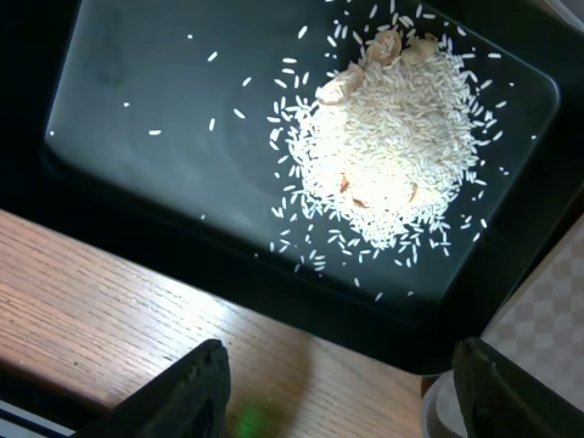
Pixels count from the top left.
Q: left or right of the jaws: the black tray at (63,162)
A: Left.
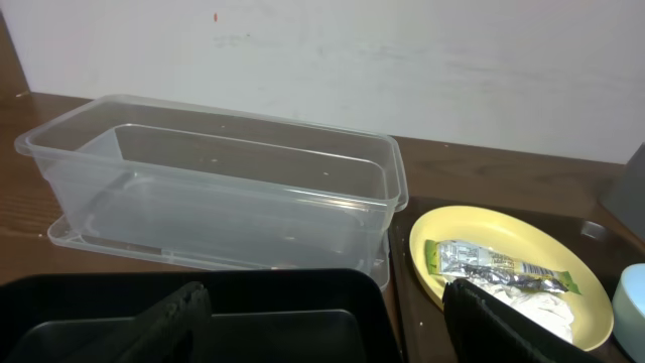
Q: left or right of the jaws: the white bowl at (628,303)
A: Right.
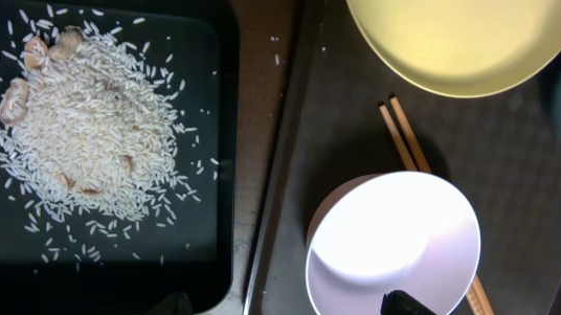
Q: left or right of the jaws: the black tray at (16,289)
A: Left.
